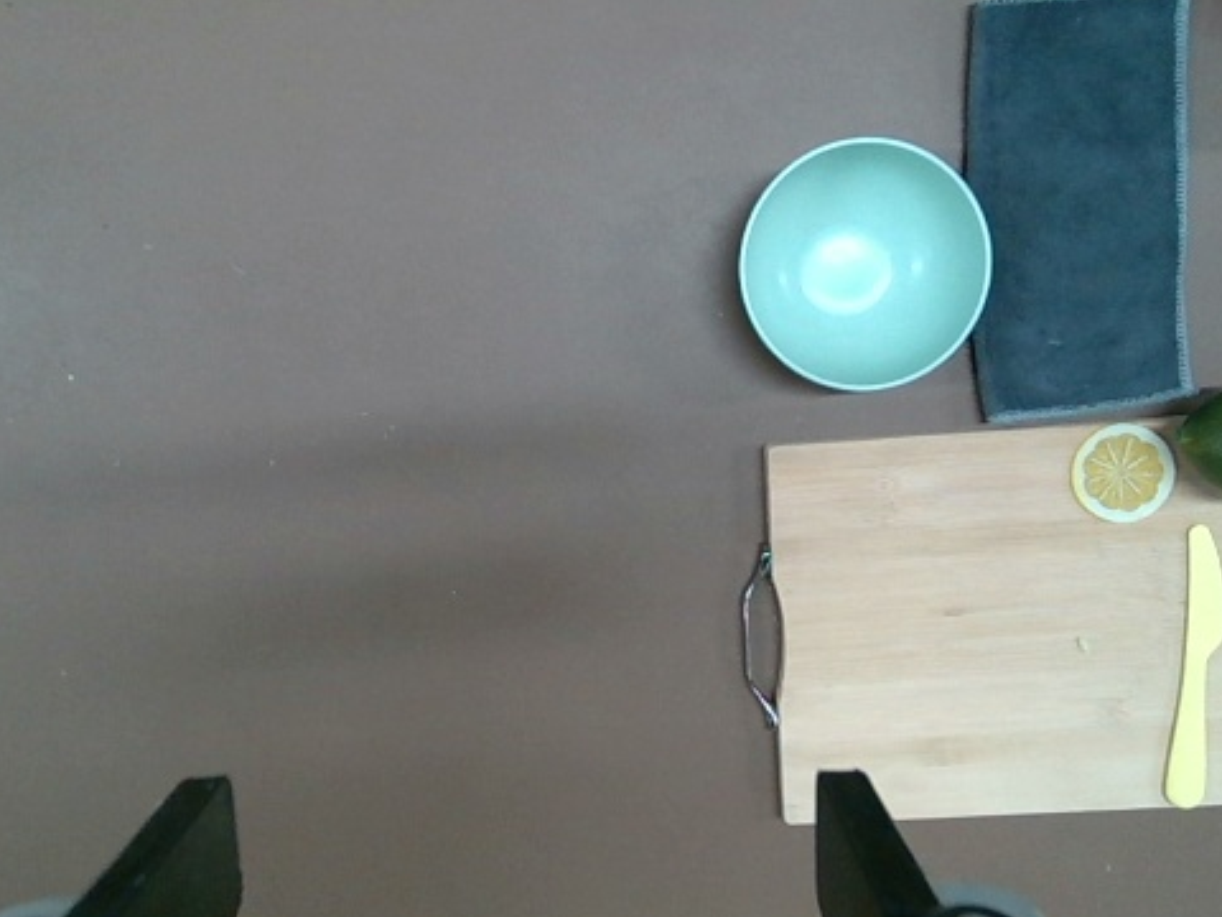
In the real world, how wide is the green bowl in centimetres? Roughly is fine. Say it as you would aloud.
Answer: thirteen centimetres
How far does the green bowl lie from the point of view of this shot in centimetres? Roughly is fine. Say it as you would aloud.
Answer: fifty-six centimetres
